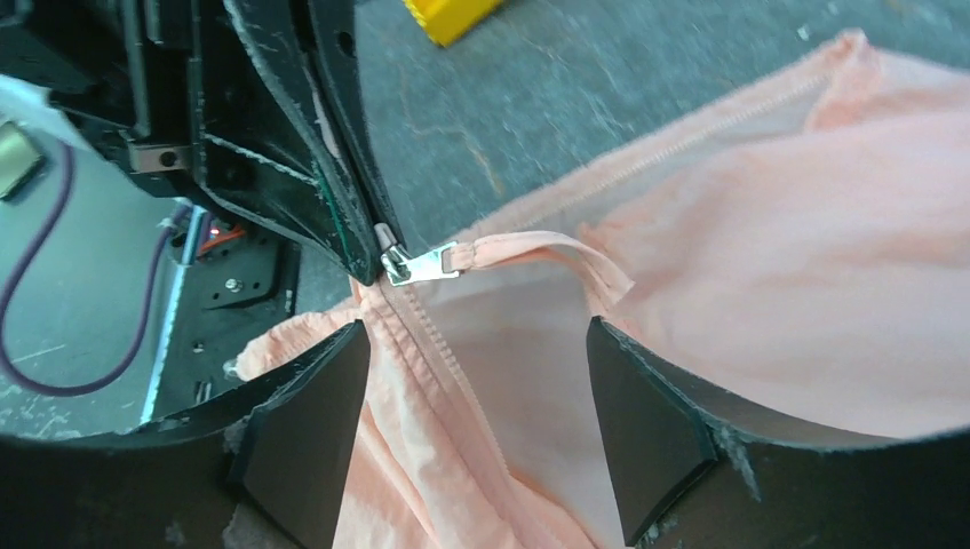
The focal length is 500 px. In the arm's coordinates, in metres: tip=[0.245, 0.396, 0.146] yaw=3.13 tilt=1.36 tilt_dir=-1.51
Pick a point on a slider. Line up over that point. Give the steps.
Slider: pixel (395, 265)
Going straight down, the gripper lands at: (560, 414)
Offset right in the image ≈ -0.026 m
Offset up in the image ≈ 0.023 m
Image right, in the arm's axes = (cos(yaw), sin(yaw)) = (cos(3.13), sin(3.13)) = (-1.000, 0.012)
Image up, in the arm's axes = (-sin(yaw), cos(yaw)) = (-0.012, -1.000)
Move = offset right × image right + offset up × image up = -0.026 × (-1.000, 0.012) + 0.023 × (-0.012, -1.000) = (0.026, -0.023) m
Target = tip + move = (0.245, 0.396) + (0.026, -0.023) = (0.271, 0.373) m
Length of the move = √(0.026² + (-0.023)²) = 0.035 m
Lined up before moving (within 0.02 m)? 0.035 ≥ 0.02, so no
